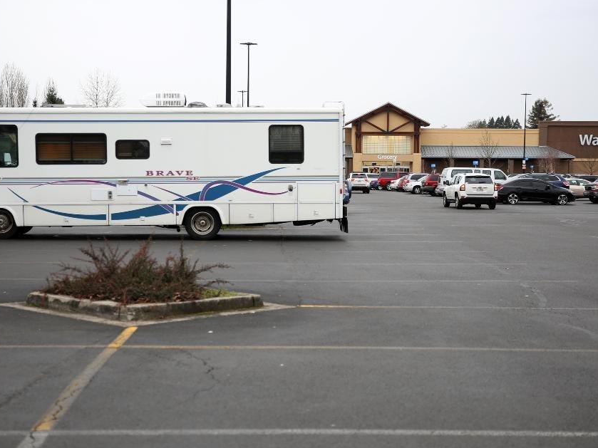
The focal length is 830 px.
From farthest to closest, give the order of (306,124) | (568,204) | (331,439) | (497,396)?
(568,204)
(306,124)
(497,396)
(331,439)

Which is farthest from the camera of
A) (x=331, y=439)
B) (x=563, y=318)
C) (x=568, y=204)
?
(x=568, y=204)

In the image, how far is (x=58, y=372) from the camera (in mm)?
6964

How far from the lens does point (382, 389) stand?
6.45m

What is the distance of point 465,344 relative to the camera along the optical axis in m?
8.24

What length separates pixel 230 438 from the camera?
5272 mm

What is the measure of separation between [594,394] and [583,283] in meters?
7.00

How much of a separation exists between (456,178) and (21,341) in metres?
34.7

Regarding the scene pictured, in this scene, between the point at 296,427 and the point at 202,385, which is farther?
the point at 202,385

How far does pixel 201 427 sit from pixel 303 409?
0.79 m

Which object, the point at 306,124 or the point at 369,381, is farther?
the point at 306,124

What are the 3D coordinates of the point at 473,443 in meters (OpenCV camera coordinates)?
(1.10, 1.38, 5.20)

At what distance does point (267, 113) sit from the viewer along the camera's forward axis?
67.0 feet

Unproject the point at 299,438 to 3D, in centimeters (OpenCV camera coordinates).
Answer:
(0, 136, 527)

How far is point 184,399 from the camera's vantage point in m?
6.16

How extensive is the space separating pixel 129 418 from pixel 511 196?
41.9m

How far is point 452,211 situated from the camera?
35699mm

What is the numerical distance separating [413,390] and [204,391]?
1615 millimetres

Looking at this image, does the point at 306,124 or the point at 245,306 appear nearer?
the point at 245,306

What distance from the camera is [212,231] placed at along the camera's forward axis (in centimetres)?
2068

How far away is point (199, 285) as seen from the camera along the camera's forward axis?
33.8ft

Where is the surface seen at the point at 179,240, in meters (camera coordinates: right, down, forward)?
(-2.97, 0.41, 20.65)

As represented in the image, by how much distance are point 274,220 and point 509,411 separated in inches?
580
